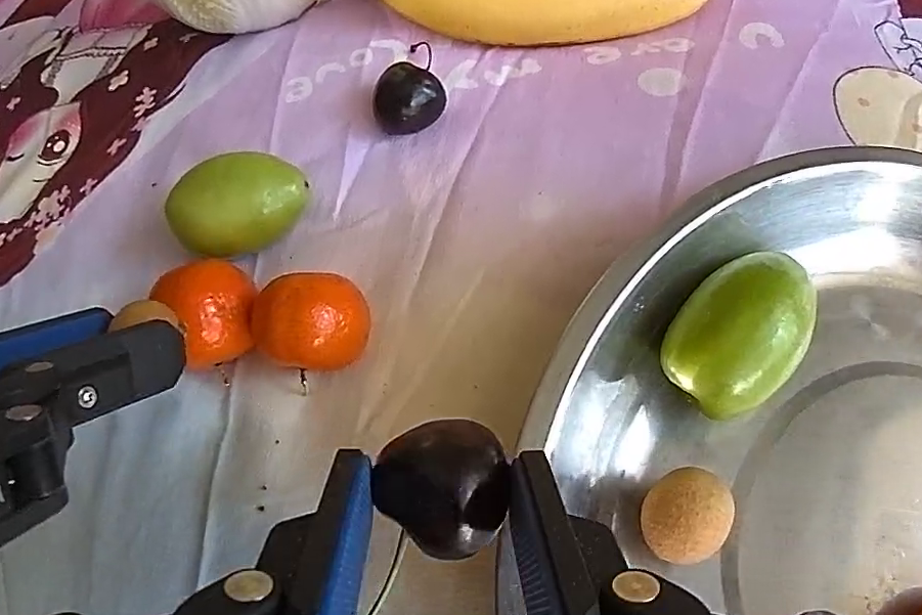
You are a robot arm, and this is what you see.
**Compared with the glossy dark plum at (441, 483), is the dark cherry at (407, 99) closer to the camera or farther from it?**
farther

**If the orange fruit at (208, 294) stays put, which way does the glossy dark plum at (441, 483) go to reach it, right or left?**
left

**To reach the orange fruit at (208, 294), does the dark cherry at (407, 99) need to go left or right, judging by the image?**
left

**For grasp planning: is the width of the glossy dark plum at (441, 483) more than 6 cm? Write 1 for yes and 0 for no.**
0

